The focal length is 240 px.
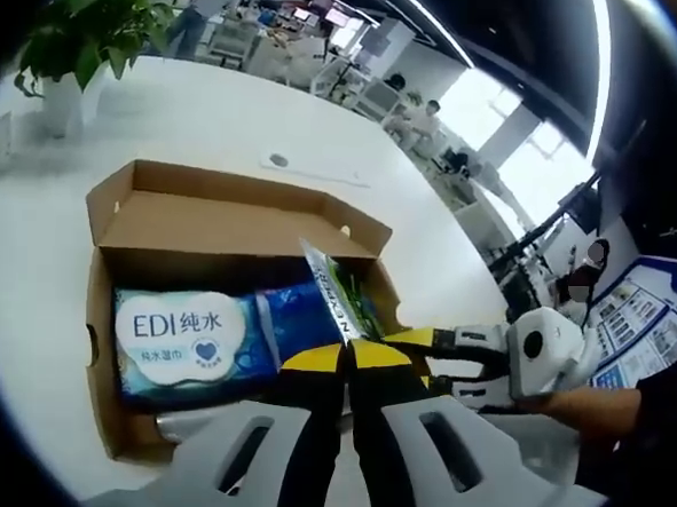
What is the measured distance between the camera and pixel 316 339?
21.5 centimetres

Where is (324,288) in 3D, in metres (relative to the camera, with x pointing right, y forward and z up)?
(-0.008, 0.143, -0.021)

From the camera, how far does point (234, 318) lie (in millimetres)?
180

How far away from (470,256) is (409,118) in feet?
10.246

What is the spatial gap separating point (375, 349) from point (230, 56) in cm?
329.6

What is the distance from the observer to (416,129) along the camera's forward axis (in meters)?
3.111

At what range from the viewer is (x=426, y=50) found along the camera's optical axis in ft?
14.283

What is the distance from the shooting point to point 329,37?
184.6 centimetres

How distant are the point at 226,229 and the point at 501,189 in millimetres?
4773

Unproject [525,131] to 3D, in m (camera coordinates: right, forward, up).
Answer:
(3.735, 3.290, 2.354)

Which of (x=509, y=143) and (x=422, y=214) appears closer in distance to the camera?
(x=422, y=214)

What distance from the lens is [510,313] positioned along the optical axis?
0.630 m

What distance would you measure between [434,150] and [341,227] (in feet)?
14.914

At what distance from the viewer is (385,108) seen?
8.449 ft

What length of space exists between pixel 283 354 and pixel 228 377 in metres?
0.057

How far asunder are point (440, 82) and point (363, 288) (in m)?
6.176

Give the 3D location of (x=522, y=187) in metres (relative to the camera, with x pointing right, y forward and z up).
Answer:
(3.507, 3.502, 1.190)

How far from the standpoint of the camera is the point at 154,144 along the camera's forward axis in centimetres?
29.5

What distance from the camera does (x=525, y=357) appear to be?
141 mm

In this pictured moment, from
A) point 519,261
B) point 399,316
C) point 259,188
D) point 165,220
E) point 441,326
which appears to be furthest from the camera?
point 519,261

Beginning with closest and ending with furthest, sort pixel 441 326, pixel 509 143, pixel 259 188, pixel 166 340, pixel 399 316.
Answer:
pixel 166 340 < pixel 399 316 < pixel 259 188 < pixel 441 326 < pixel 509 143

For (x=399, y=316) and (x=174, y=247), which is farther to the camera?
(x=399, y=316)

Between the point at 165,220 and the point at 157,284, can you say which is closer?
the point at 157,284
